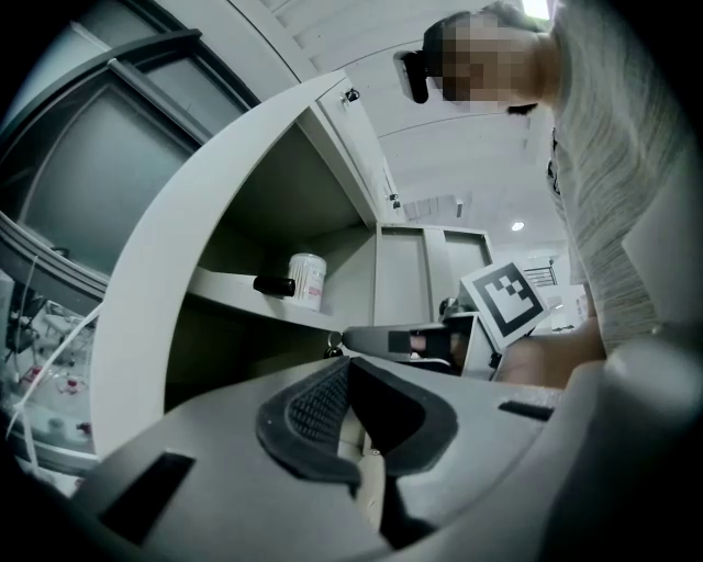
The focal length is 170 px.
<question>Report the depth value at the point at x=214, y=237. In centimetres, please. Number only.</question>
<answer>37.2</answer>
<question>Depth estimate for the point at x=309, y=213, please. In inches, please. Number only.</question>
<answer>14.2</answer>
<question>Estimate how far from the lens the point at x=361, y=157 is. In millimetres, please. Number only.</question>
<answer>289</answer>
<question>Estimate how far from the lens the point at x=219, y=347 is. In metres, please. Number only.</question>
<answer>0.363</answer>
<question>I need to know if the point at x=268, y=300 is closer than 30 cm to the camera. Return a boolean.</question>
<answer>true</answer>
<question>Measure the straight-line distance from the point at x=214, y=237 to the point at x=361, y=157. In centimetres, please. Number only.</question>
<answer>42.6</answer>
